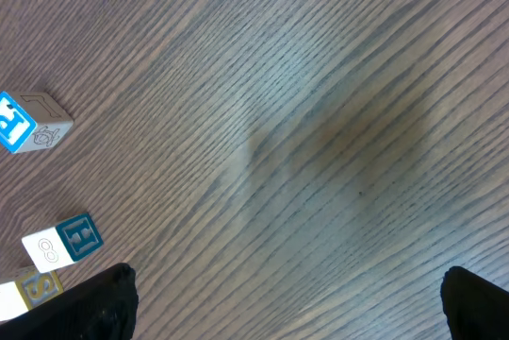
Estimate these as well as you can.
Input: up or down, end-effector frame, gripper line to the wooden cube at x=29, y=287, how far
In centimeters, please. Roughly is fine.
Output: 11 cm down.
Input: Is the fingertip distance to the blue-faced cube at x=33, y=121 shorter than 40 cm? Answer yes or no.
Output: yes
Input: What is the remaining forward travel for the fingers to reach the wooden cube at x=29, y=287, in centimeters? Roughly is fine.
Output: 11 cm or so.
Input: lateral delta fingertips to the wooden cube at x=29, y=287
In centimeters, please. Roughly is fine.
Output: 21 cm to the left to line up with the wooden cube at x=29, y=287.
